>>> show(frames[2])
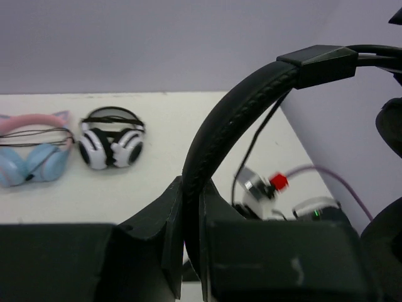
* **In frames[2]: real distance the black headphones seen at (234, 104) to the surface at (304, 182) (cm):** 75
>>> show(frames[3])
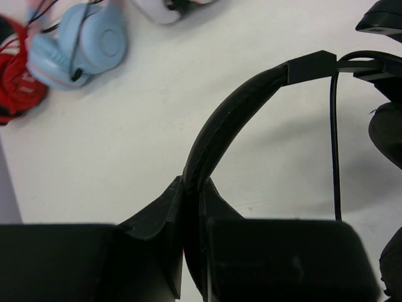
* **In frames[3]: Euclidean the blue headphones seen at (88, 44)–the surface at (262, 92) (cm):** 27
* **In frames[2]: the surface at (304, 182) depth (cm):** 78
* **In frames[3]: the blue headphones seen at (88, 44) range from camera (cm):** 30
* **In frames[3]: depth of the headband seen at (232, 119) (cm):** 11
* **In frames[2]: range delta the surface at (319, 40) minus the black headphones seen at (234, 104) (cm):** 72
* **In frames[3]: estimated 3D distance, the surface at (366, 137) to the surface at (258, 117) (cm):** 12
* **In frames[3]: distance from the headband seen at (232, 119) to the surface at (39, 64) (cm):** 32
